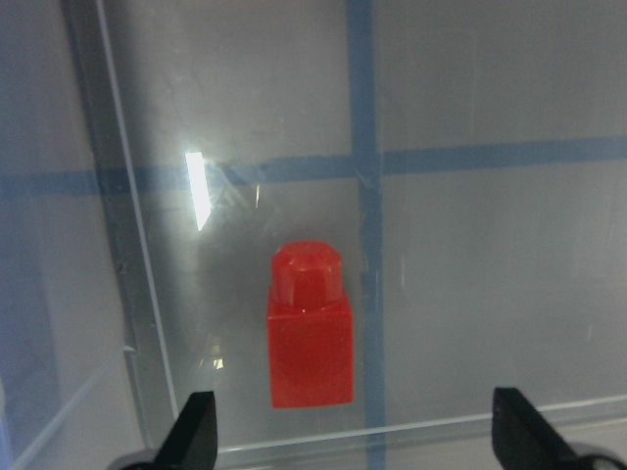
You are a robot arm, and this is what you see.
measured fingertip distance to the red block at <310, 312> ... 1.3 in
